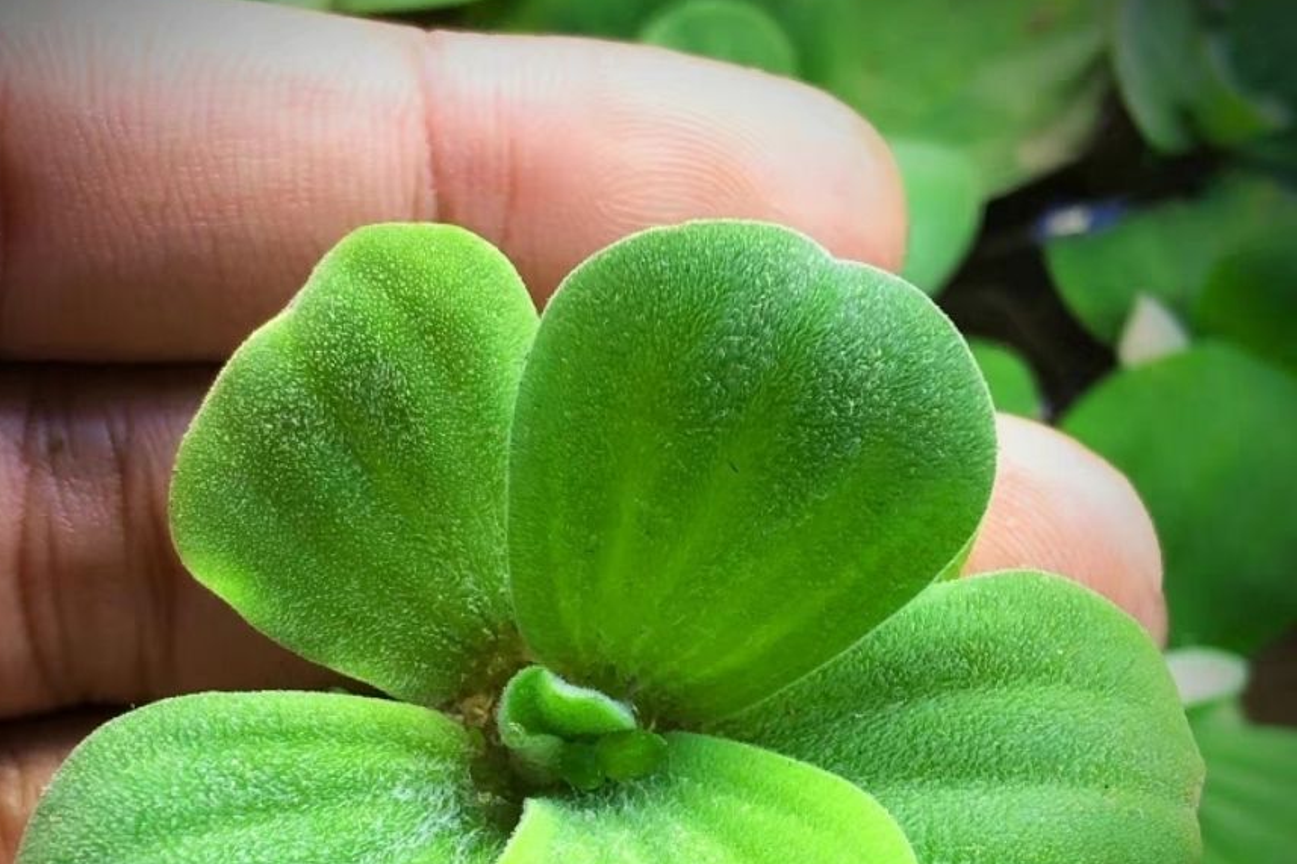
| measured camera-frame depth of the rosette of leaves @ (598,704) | 11.8 centimetres |
